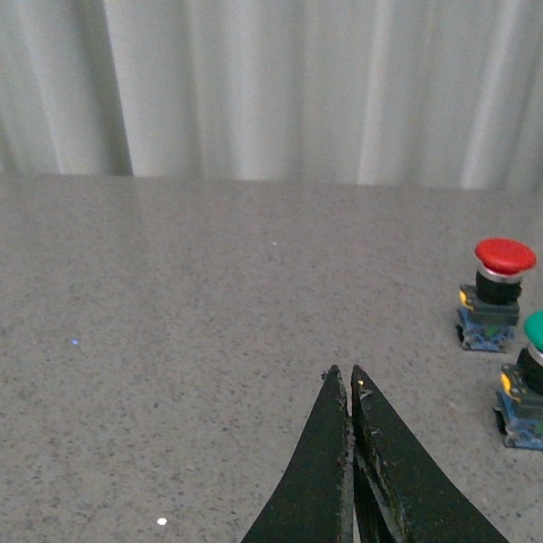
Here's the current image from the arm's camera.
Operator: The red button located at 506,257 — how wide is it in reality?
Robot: 1.4 in
